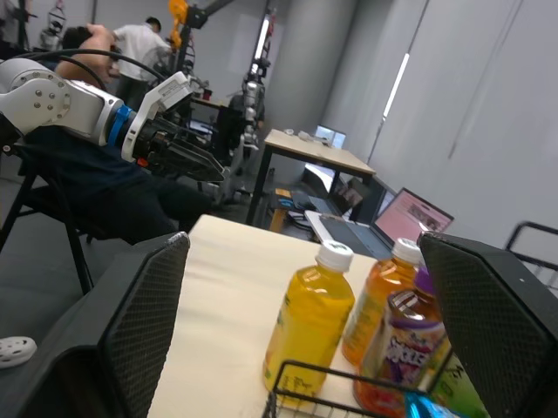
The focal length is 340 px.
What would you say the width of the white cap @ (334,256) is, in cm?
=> 2.9
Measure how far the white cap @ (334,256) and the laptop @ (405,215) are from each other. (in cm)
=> 103.7
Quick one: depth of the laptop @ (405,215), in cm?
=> 124.7
